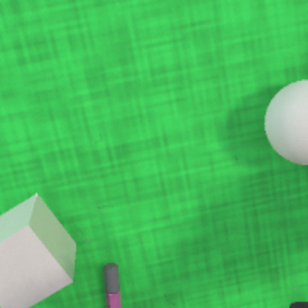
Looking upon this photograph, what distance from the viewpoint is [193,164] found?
25.1cm

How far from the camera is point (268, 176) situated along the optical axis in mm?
257

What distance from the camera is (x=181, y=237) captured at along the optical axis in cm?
26.3

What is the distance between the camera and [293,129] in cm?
21.4

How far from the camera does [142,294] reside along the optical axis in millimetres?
273

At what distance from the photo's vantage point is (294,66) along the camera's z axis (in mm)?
239

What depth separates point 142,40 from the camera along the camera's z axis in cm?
22.9
